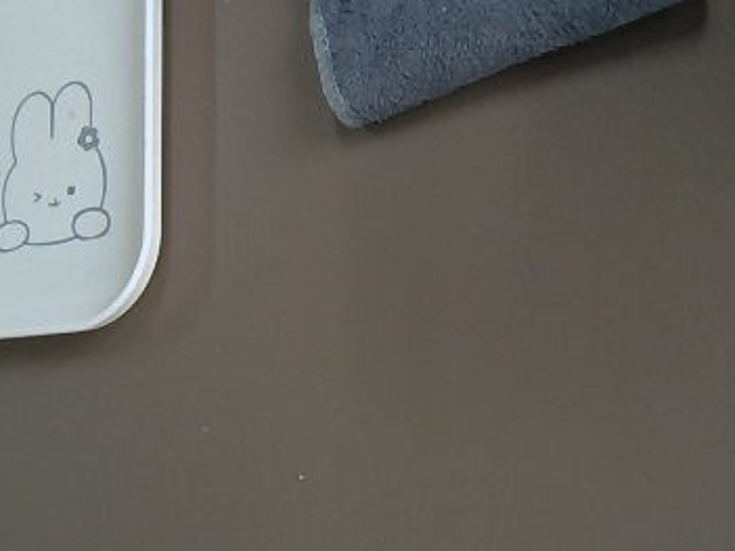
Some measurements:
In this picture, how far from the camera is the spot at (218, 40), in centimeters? 36.1 cm.
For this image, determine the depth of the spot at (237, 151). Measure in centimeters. 35.0 cm.
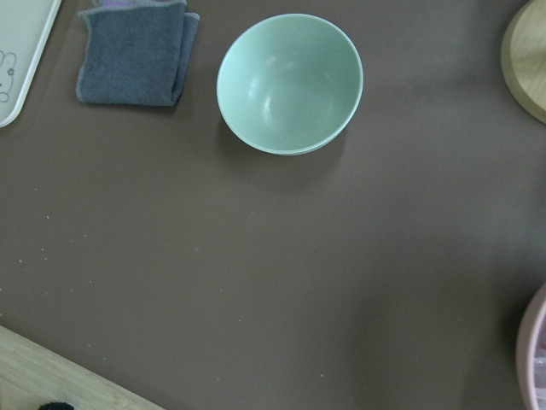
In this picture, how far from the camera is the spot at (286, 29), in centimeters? 38.1 cm.
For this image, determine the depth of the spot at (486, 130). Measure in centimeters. 37.2 cm.
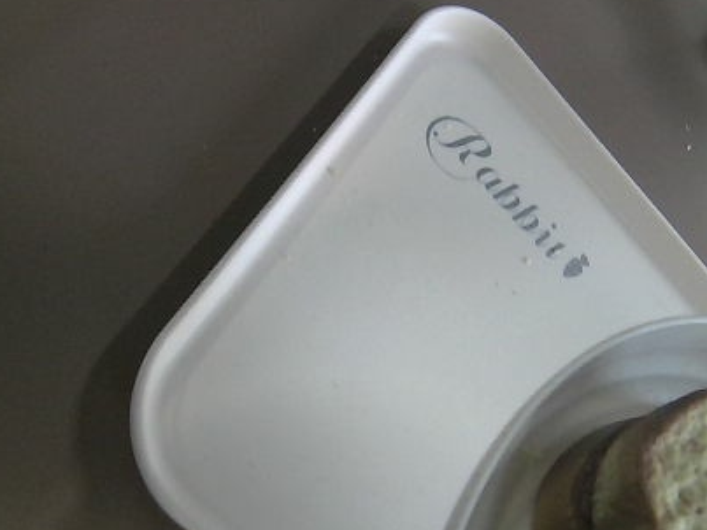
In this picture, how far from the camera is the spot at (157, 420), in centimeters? 20.7 cm.
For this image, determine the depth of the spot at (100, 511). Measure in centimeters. 20.4 cm.
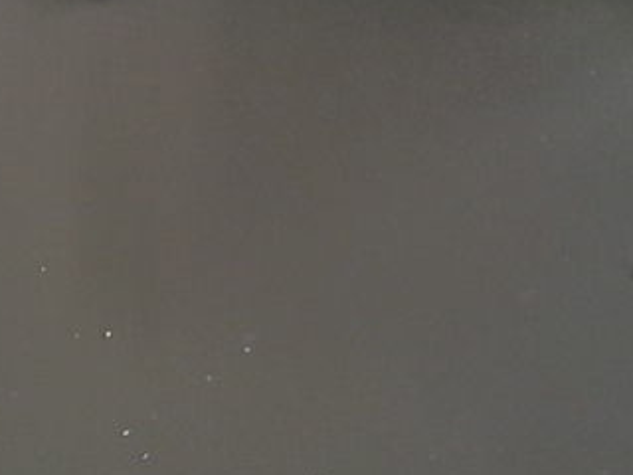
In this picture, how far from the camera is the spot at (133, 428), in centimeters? 32.8 cm.
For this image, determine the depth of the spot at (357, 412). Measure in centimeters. 31.2 cm.
